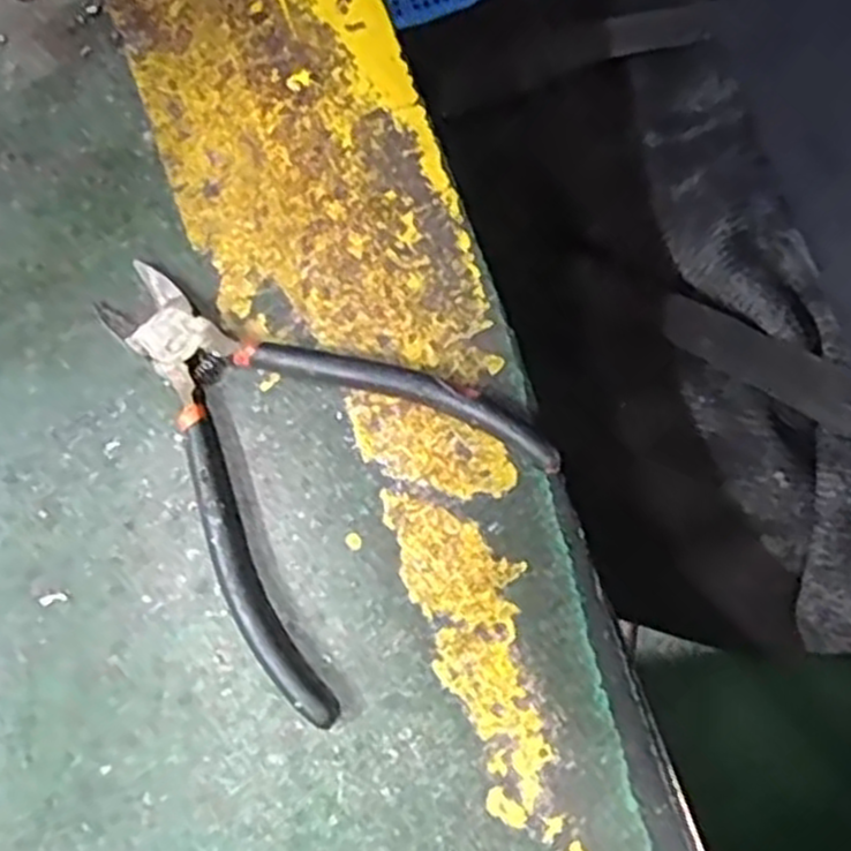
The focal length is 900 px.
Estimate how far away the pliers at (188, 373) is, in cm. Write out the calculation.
Opposite edges: (135, 263), (329, 726)
Physical size parallel to the image plane: about 15.7 cm
Size in pixels = sqrt((329 - 135)^2 + (726 - 263)^2) = 502 px
Distance = focal length * physical size / size in pixels = 900 * 15.7 / 502 = 28.1 cm
